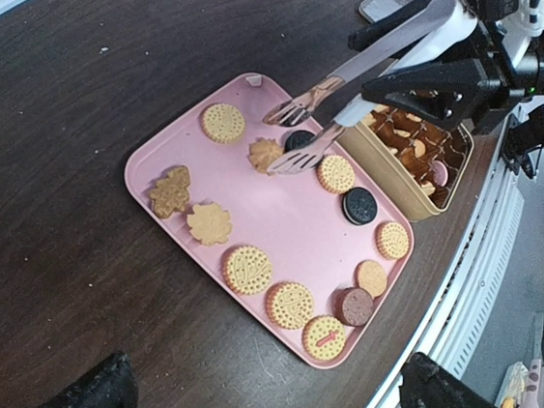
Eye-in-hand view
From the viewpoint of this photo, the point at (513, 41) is 16.4 cm away.
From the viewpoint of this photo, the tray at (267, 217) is 34.2 cm away.
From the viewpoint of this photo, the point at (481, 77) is 15.9 cm away.
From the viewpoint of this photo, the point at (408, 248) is 38.8 cm away.
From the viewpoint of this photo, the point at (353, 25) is 50.7 cm away.
